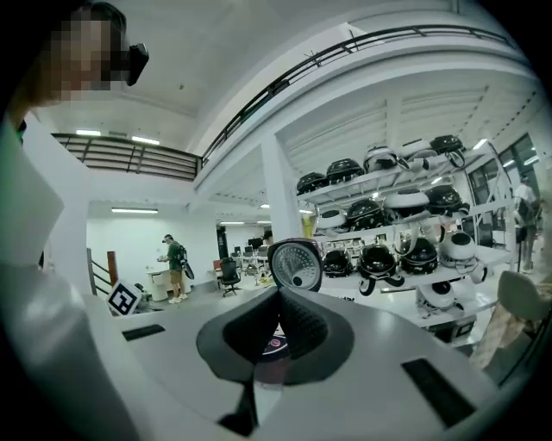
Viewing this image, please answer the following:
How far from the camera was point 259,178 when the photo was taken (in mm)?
2972

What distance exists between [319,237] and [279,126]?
1.287 metres

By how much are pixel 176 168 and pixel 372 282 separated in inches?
164.05

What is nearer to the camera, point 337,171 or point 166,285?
point 337,171

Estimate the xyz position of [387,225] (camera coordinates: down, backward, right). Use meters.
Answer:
(-0.001, -0.874, 0.866)

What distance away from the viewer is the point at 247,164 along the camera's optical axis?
1.887 meters

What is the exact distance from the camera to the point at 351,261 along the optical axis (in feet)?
4.287

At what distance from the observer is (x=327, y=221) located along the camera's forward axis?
114.0cm

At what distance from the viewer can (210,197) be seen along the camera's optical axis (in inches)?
126.38

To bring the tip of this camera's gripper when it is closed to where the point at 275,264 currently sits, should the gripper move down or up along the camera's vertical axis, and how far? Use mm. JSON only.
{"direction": "down", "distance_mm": 143}

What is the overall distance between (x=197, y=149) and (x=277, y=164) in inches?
186.38

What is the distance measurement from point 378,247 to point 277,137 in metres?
1.587

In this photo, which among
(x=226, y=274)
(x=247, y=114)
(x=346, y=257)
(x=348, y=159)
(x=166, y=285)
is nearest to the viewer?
(x=348, y=159)

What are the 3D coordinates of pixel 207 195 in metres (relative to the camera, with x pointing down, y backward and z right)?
(-0.705, -2.770, -1.683)

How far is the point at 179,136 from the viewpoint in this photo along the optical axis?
3629 millimetres

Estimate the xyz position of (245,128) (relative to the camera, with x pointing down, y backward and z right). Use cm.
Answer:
(-130.7, -149.7, -46.4)

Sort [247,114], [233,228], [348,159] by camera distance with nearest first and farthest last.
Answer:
[348,159] → [247,114] → [233,228]

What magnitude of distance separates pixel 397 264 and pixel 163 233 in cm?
499.3

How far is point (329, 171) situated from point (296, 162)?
160.8 cm

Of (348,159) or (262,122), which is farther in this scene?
(262,122)

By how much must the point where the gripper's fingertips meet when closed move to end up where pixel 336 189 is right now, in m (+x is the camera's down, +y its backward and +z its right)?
(-0.364, -0.965, 0.507)

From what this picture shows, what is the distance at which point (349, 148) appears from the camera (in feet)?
6.855

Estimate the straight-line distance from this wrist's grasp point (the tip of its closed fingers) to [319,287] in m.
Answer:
0.486

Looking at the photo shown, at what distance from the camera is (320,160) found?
2.479m

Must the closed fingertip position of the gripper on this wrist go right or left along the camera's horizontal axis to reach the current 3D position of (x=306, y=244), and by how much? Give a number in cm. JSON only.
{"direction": "right", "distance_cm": 11.7}

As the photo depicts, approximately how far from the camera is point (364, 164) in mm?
1003

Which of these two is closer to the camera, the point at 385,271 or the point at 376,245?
the point at 385,271
